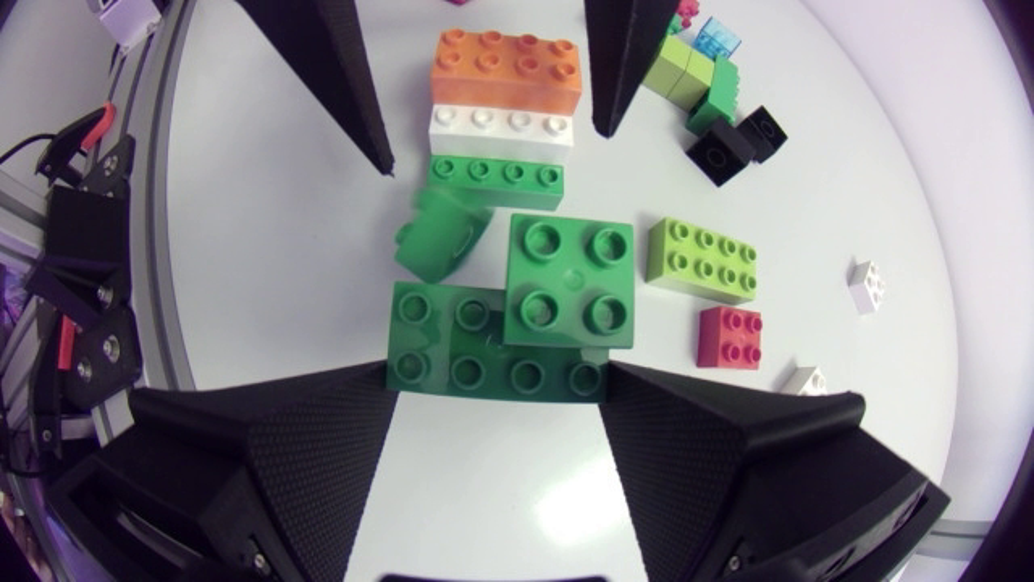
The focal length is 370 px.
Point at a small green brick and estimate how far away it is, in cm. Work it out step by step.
Pixel: (437, 235)
Endpoints: (412, 219), (469, 252)
Apparent size = √((469 − 412)² + (252 − 219)²) = 66 px
Real size ≈ 2.4 cm
Depth = focal length × real size ÷ apparent size = 370 × 2.4 ÷ 66 = 13.5 cm
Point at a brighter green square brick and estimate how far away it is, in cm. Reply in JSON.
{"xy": [569, 283], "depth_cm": 9.4}
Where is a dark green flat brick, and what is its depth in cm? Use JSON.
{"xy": [469, 356], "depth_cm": 10.6}
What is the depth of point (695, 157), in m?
0.200
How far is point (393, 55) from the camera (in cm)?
20.1
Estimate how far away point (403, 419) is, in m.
0.154
